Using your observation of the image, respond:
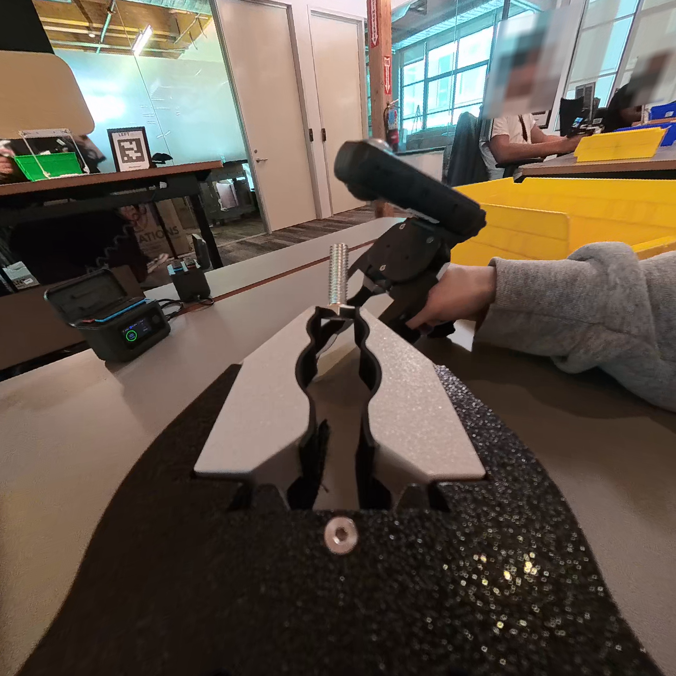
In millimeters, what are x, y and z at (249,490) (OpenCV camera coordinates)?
(-20, 34, 62)

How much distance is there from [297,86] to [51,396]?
4853 mm

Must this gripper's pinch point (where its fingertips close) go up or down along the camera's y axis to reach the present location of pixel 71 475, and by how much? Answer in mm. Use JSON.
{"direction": "down", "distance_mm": 114}

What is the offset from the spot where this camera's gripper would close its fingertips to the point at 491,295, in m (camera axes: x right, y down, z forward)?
(0.125, -0.019, 0.080)

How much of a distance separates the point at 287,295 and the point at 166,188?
139.2cm

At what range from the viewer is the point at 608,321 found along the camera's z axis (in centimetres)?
19.8

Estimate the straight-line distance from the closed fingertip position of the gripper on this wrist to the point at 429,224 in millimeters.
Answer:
122

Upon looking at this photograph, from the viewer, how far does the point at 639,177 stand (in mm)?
1281

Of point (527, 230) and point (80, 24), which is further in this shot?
point (80, 24)

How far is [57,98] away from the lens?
1.064m

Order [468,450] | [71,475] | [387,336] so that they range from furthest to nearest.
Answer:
[71,475]
[387,336]
[468,450]

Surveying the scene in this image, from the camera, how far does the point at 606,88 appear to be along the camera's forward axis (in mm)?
4411

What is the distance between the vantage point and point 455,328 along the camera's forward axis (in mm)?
313

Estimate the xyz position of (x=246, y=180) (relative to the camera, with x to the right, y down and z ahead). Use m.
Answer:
(-1.251, -2.171, 3.899)

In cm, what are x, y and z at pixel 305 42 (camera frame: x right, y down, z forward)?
(-40.9, -374.4, 359.7)

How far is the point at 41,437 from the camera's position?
0.789ft

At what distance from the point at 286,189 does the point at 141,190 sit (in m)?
3.135

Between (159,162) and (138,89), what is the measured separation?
178.6 cm

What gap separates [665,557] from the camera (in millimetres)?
131

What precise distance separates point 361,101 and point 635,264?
559.7 cm

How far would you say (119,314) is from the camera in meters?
0.317

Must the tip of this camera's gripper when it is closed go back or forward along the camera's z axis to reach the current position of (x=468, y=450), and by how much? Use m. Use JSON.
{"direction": "back", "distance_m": 0.084}

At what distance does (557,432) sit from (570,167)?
1652mm

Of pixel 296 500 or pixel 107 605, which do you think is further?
pixel 296 500

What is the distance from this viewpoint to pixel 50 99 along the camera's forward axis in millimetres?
1055

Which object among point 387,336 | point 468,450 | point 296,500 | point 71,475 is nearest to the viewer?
point 468,450

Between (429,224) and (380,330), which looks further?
(429,224)
